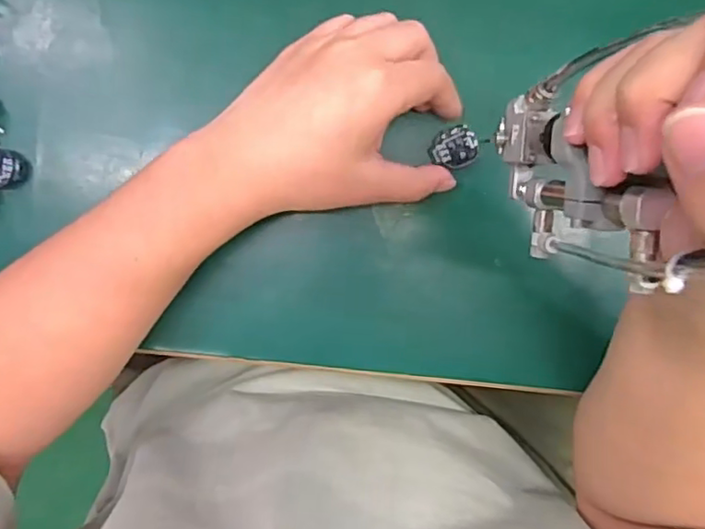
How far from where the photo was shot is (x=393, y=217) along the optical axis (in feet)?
1.238

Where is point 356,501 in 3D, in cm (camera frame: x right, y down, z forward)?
(0.2, 13.3, 34.4)

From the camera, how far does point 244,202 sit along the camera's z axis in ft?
1.033

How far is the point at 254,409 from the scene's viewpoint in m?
0.425

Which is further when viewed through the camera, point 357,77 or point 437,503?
point 437,503

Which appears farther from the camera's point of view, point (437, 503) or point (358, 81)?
point (437, 503)

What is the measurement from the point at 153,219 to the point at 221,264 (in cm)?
6.0

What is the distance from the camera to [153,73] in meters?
0.369

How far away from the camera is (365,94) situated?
0.997ft

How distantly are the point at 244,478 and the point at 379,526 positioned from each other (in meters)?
0.080

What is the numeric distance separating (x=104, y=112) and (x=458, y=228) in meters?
0.228

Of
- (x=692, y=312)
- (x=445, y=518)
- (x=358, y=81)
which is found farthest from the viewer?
(x=445, y=518)

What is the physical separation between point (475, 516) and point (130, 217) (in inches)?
10.32

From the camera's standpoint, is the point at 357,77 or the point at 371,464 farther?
the point at 371,464

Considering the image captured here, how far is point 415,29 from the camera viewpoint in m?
0.335

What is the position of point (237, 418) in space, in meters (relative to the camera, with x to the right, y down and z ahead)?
(-0.079, 0.106, 0.420)

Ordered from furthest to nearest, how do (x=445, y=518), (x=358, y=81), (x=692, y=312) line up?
(x=445, y=518)
(x=358, y=81)
(x=692, y=312)

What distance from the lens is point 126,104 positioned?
0.370m

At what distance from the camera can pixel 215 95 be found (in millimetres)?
376

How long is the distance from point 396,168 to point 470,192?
0.058 m

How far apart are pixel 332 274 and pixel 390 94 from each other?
119mm

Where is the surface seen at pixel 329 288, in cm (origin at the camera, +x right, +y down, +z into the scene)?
(-1.4, 1.5, 37.9)

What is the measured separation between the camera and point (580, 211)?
0.237 metres
